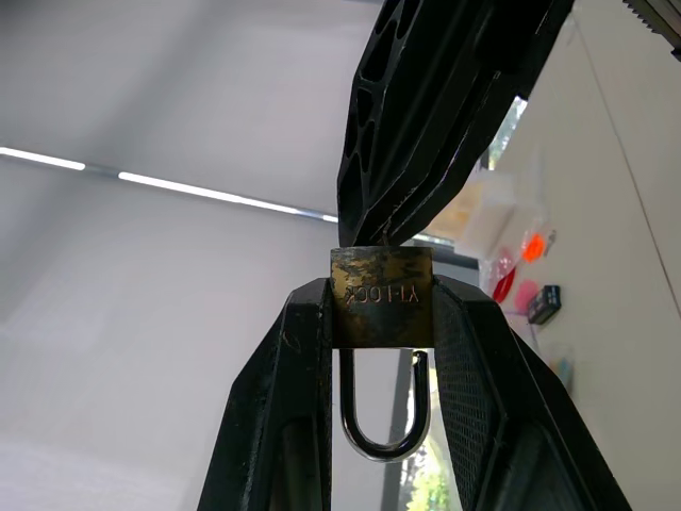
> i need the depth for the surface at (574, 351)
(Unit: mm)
~380 mm
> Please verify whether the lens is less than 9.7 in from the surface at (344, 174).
Yes
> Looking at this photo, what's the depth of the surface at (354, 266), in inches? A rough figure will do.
~4 in
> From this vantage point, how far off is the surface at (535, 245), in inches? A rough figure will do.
~21 in
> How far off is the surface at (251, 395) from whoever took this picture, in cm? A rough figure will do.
~6 cm
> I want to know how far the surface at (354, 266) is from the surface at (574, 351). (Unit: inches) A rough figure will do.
~14 in
